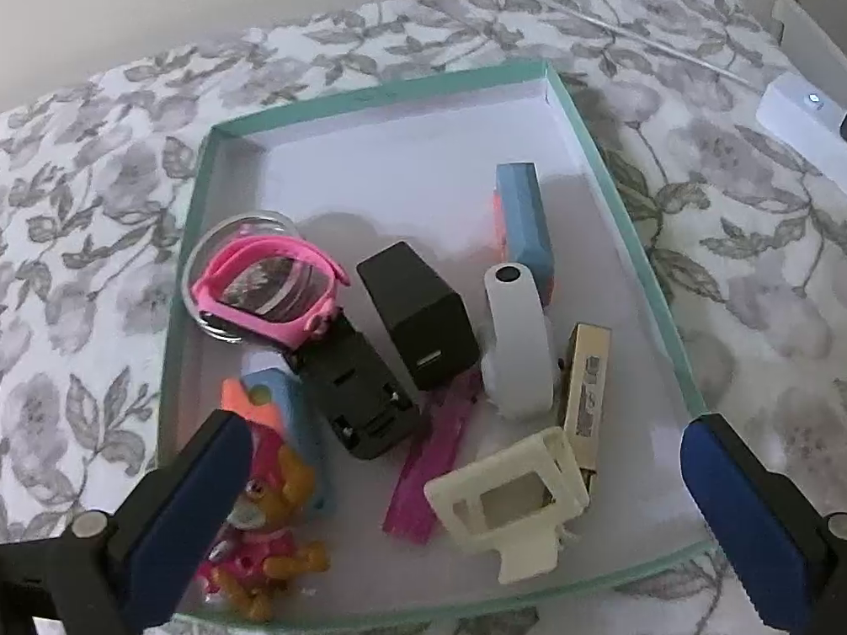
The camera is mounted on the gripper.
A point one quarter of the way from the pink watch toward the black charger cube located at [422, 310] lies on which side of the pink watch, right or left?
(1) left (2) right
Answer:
(2) right
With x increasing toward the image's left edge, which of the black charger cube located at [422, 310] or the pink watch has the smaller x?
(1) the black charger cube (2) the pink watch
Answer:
(1) the black charger cube
